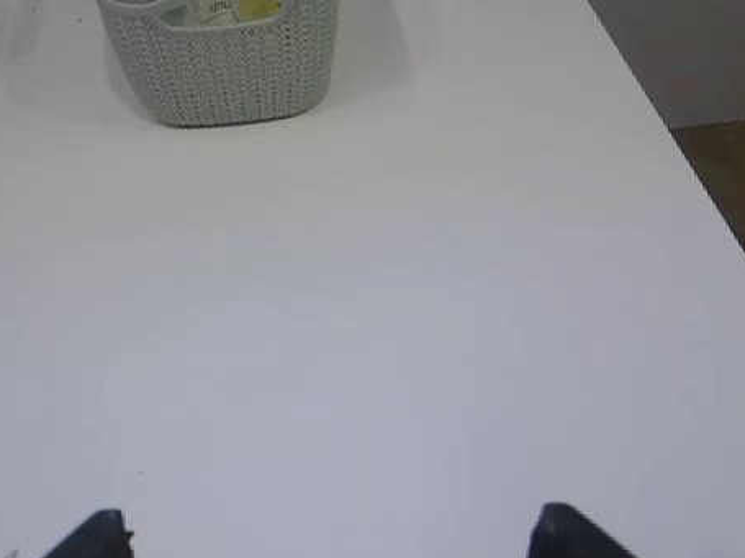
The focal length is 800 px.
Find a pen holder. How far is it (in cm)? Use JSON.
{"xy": [249, 72], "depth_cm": 49.9}
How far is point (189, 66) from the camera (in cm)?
49.1
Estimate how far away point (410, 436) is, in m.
0.377
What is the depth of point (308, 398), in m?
0.392
